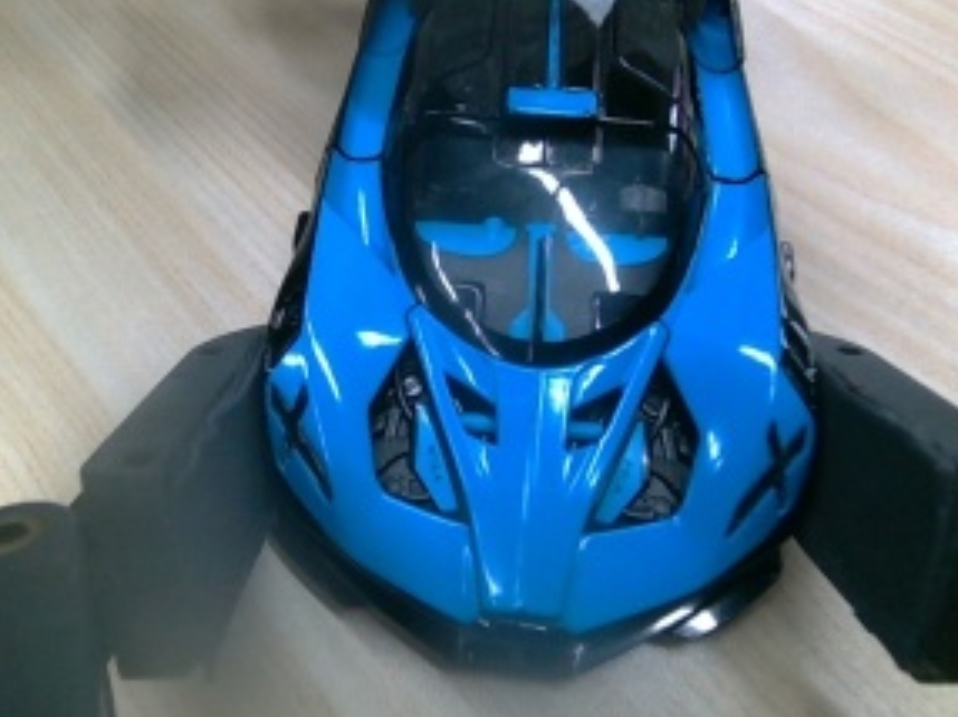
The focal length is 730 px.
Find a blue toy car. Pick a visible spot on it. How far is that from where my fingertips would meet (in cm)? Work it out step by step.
Where the fingertips would meet: pixel (512, 373), depth ≈ 11.2 cm
Blue toy car: pixel (540, 373), depth ≈ 8.8 cm
Ahead = object depth − fingertip depth = 8.8 − 11.2 = -2.4 cm
Right of the fingertips ≈ 0.2 cm
Down from the fingertips ≈ -0.1 cm
Total distance = √(ahead² + right² + down²) = √((-2.4)² + 0.2² + (-0.1)²) = 2.4 cm
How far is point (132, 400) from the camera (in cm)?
11.1
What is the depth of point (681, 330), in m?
0.090
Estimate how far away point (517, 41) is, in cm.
9.9
